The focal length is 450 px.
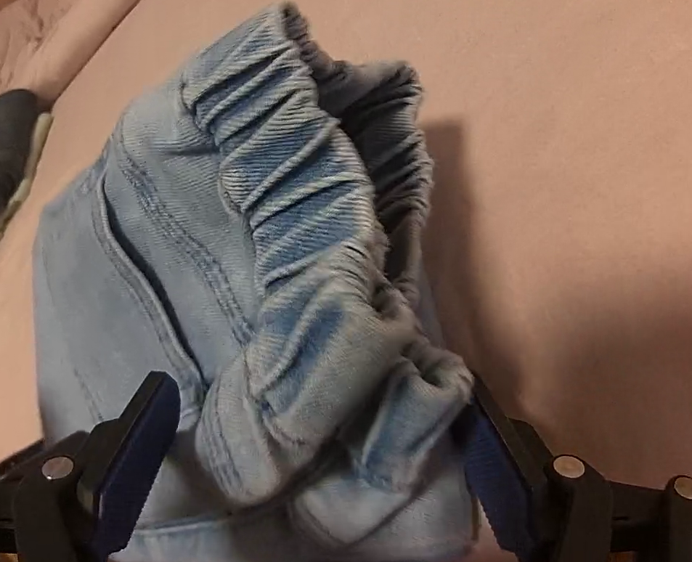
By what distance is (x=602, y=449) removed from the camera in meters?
0.086

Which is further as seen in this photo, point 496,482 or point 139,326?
point 139,326

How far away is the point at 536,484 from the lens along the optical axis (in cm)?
6.9

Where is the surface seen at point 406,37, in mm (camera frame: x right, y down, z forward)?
(26, -99, 164)

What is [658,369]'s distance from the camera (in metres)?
0.083

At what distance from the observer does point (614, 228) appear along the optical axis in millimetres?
99

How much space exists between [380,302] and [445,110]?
0.288ft

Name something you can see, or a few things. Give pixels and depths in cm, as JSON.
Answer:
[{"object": "gathered elastic waistband", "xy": [311, 228], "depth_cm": 8.7}]

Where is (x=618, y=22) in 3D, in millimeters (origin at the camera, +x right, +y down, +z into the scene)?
(92, -83, 110)

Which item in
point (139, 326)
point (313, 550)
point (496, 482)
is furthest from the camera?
point (139, 326)

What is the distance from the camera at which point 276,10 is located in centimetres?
8.5

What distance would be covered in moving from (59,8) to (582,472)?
4.131ft

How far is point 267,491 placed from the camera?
0.089 meters

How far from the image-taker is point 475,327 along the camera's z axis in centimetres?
11.4

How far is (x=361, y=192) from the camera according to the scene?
8.5cm

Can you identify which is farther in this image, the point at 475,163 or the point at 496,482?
the point at 475,163

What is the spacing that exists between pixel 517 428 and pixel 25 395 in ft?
1.240

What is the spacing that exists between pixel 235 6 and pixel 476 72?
0.756 feet
